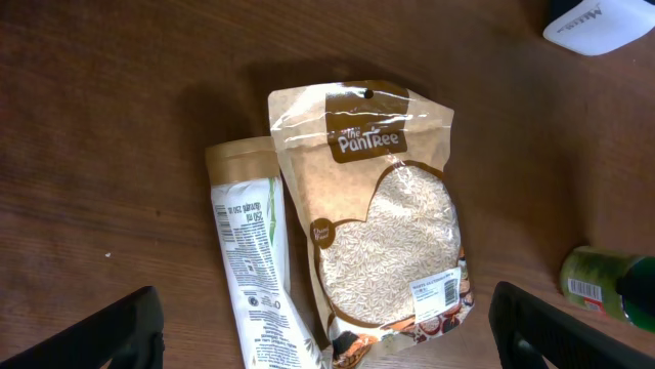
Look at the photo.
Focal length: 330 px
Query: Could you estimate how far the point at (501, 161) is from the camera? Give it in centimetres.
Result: The point at (501, 161) appears at a camera distance of 33.6 cm.
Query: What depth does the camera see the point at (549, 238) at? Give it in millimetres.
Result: The z-distance from the camera to the point at (549, 238) is 354 mm.
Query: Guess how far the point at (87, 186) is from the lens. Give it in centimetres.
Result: The range from the camera to the point at (87, 186) is 22.5 cm.
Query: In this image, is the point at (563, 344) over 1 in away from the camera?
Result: yes
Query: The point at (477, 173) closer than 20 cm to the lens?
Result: no
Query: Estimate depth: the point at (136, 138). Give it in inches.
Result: The point at (136, 138) sits 9.2 in from the camera.
